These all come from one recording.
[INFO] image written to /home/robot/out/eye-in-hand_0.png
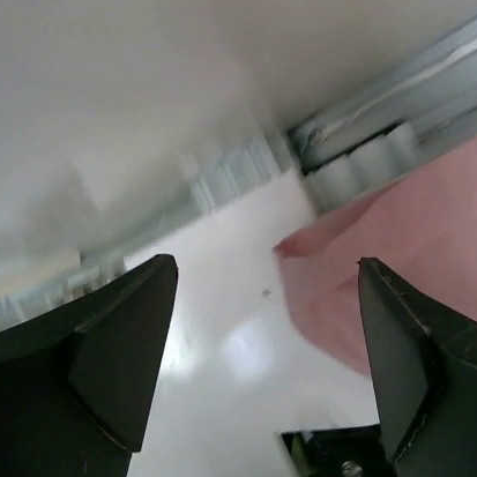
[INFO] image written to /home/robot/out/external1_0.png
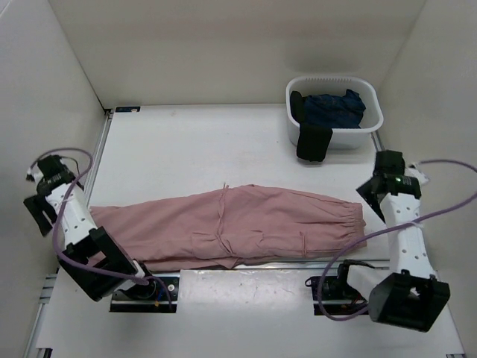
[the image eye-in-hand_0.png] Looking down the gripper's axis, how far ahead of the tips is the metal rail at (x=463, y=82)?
Approx. 0.142 m.
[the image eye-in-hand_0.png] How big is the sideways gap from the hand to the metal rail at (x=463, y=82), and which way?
My estimate is 0.109 m right.
